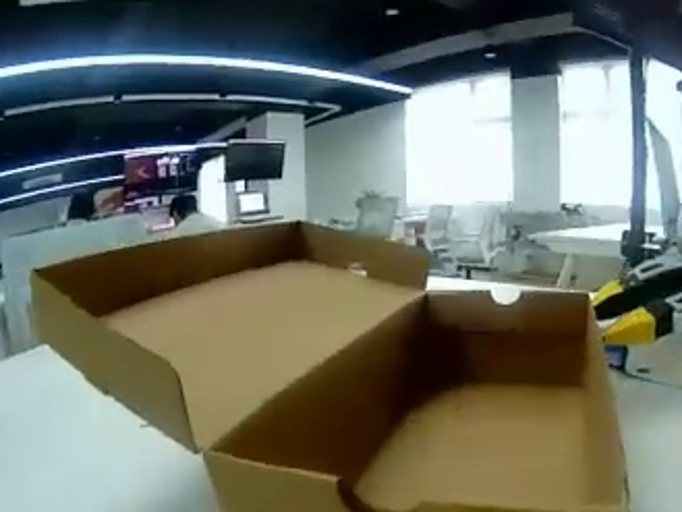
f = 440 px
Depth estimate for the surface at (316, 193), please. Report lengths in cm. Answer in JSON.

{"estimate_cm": 674.1}

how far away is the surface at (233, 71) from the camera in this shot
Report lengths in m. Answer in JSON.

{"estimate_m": 4.639}

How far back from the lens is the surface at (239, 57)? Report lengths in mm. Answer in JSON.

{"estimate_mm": 4008}

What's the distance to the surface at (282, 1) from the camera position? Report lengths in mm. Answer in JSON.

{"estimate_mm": 3206}

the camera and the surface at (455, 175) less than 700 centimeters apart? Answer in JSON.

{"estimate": true}

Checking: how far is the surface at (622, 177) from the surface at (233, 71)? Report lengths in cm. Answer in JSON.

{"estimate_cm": 434.3}

